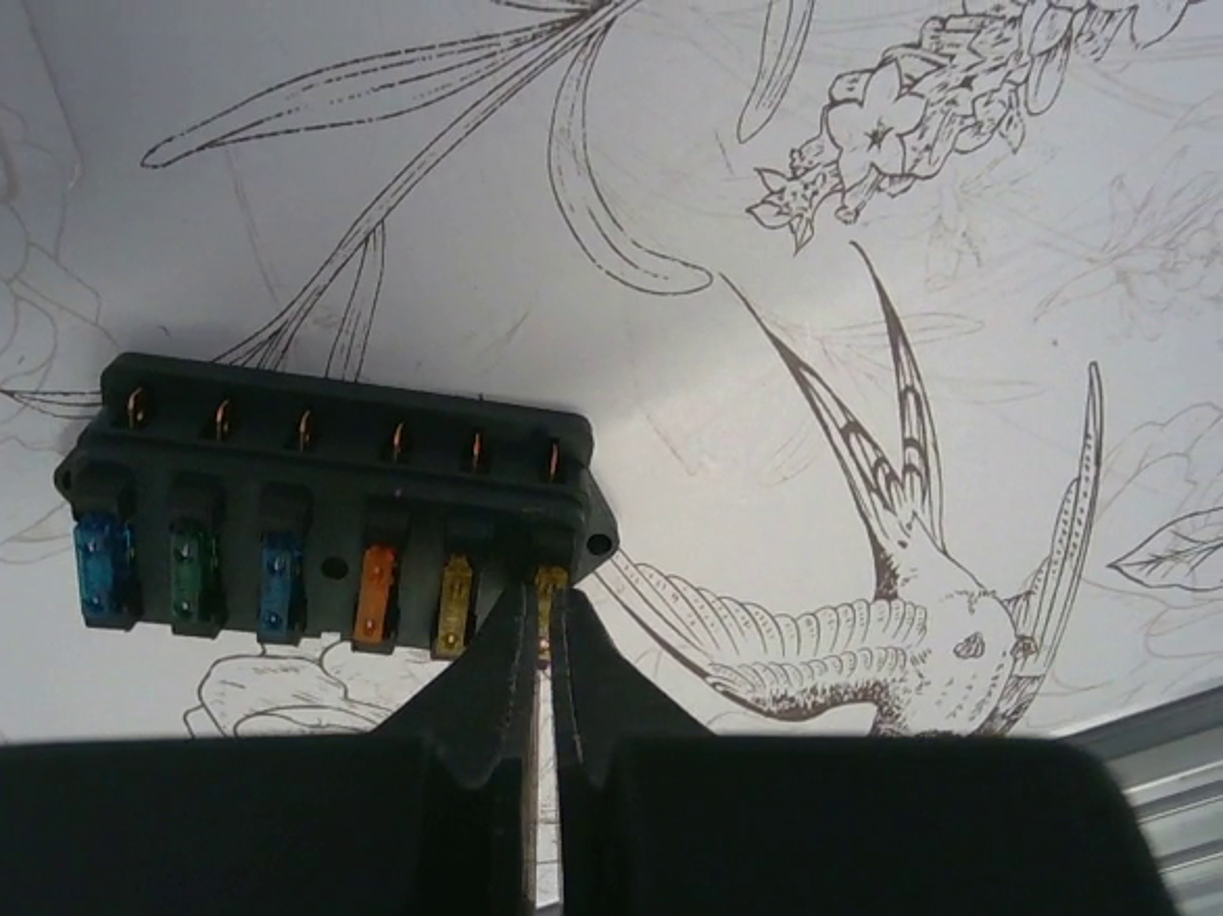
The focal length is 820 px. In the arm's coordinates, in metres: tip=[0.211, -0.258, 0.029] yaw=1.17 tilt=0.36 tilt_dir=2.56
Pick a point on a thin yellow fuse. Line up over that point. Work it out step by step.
Thin yellow fuse: pixel (456, 589)
Spot straight below the gripper: (520, 573)
Error right in the image ≈ -0.012 m
Error up in the image ≈ 0.000 m
Image right, in the arm's axes = (cos(yaw), sin(yaw)) = (cos(1.17), sin(1.17)) = (0.390, 0.921)
Image up, in the arm's axes = (-sin(yaw), cos(yaw)) = (-0.921, 0.390)
Move = error right × image right + error up × image up = -0.012 × (0.390, 0.921) + 0.000 × (-0.921, 0.390) = (-0.005, -0.011) m
New position = tip + move = (0.211, -0.258) + (-0.005, -0.011) = (0.206, -0.269) m
Length of the move = √((-0.005)² + (-0.011)²) = 0.012 m
Lined up to begin with (within 0.02 m)? 0.012 < 0.02, so yes
